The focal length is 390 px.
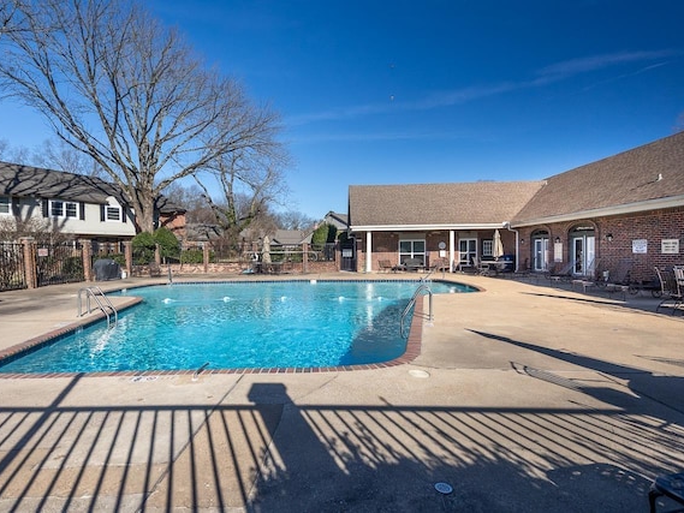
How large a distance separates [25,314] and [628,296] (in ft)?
55.8

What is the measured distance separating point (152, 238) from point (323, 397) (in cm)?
2212

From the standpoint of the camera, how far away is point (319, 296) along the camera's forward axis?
1539cm

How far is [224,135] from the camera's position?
26.9m

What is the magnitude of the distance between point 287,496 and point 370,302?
38.1ft

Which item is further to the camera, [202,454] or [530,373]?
[530,373]

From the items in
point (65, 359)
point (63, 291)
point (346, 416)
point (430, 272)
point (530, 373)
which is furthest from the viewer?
point (430, 272)

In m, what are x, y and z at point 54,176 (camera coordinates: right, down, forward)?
(-21.39, -5.98, 28.37)

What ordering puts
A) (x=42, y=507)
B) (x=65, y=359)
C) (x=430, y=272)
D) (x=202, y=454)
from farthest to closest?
(x=430, y=272)
(x=65, y=359)
(x=202, y=454)
(x=42, y=507)

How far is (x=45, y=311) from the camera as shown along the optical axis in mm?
9919

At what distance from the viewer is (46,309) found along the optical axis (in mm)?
10301

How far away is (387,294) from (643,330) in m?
9.06

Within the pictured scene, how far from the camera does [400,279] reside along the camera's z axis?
18.9 meters

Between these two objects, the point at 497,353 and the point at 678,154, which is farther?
the point at 678,154

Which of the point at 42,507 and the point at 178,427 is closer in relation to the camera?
the point at 42,507

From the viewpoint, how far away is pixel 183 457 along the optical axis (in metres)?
2.95

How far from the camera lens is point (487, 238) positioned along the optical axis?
2474cm

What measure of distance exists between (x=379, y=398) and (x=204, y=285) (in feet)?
52.7

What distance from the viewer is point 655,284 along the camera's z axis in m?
12.6

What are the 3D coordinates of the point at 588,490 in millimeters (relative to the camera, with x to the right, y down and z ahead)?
(1604, 1530, 2603)

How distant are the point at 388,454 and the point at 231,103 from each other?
27431mm

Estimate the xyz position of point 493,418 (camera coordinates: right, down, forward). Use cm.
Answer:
(139, 150, 366)

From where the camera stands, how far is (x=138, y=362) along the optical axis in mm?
7435
